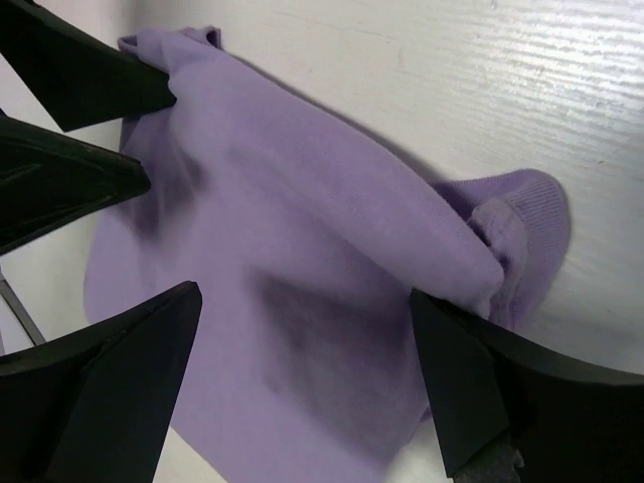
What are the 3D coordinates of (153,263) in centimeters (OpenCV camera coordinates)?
(-10.3, 0.9, 23.8)

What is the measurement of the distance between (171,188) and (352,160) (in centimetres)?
12.3

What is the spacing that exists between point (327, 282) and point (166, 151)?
0.125 meters

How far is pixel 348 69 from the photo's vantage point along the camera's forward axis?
0.153 metres

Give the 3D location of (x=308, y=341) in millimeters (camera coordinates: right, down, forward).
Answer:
(-6, 41, 172)

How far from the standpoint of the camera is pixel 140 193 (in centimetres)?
16.5

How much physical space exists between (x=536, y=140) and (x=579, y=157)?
0.041 ft

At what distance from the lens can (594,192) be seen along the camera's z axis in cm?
11.0

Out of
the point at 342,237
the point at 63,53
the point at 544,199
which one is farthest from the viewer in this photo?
the point at 63,53

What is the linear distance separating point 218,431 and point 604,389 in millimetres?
219

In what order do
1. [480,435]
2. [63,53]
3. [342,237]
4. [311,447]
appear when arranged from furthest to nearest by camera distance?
[63,53], [311,447], [342,237], [480,435]

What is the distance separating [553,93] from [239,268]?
0.144 meters

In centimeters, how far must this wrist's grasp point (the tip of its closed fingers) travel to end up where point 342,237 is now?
2.5

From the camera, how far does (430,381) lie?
0.125m

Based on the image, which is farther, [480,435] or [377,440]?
[377,440]

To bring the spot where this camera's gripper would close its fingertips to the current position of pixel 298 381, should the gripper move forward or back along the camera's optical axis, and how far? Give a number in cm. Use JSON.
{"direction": "forward", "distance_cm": 3.1}

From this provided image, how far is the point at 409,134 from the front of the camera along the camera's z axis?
0.142m

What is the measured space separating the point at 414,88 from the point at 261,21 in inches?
3.33

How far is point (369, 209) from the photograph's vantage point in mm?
132

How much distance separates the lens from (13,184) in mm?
148

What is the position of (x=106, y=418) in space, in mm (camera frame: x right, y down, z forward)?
(-47, 37, 85)

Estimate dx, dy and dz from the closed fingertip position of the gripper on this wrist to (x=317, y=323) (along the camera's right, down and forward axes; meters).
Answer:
(0.004, 0.016, 0.018)

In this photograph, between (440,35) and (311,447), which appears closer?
(440,35)

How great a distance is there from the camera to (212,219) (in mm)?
198

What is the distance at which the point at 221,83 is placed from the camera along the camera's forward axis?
175 millimetres

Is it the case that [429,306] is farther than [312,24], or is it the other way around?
[312,24]

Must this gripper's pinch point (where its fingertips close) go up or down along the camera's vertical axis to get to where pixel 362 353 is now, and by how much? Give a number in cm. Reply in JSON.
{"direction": "down", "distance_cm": 2.6}
